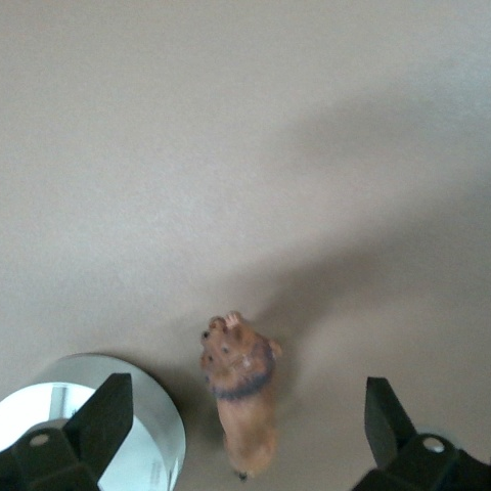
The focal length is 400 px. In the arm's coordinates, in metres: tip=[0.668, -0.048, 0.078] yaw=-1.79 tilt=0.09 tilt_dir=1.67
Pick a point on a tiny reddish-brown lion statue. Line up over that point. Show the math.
Tiny reddish-brown lion statue: pixel (242, 394)
Where the gripper would land: (254, 380)
Gap right in the picture ≈ -0.006 m
Gap up in the picture ≈ -0.006 m
Picture right, in the arm's axes = (cos(yaw), sin(yaw)) = (cos(-1.79), sin(-1.79)) = (-0.217, -0.976)
Picture up, in the arm's axes = (-sin(yaw), cos(yaw)) = (0.976, -0.217)
Move = gap right · picture right + gap up · picture up = -0.006 · (-0.217, -0.976) + (-0.006) · (0.976, -0.217) = (-0.005, 0.007) m
New position = tip + move = (0.668, -0.048) + (-0.005, 0.007) = (0.663, -0.041) m
Distance to move = √((-0.005)² + 0.007²) = 0.009 m
Already lined up (within 0.02 m)? 0.009 < 0.02, so yes
